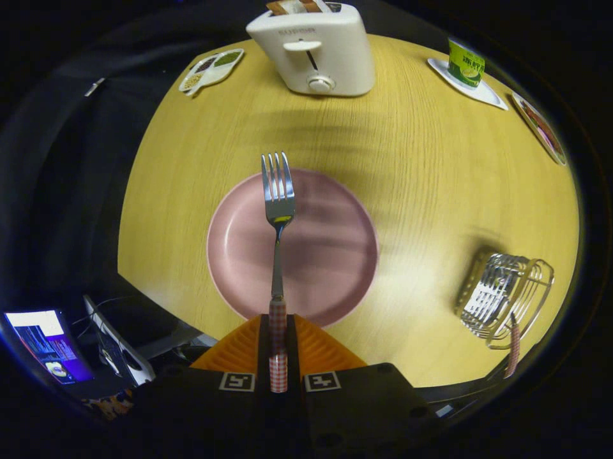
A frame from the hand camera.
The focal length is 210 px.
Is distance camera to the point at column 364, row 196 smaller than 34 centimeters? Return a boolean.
true

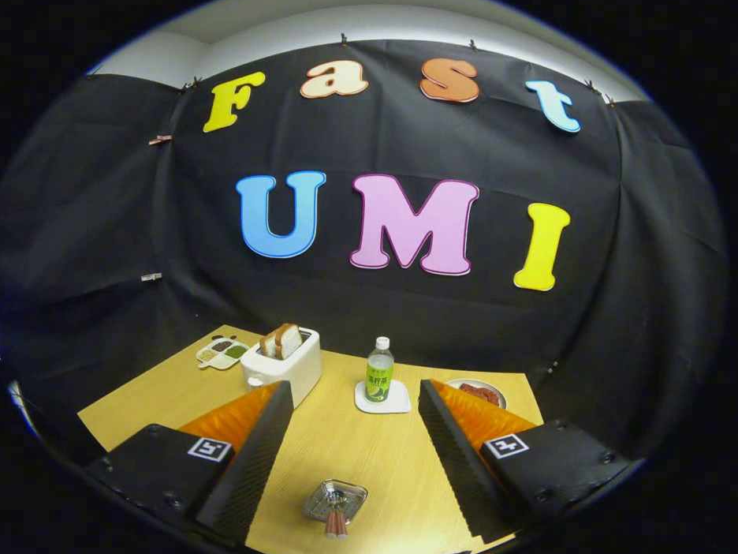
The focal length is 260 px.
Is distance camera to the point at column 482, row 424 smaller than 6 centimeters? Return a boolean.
false

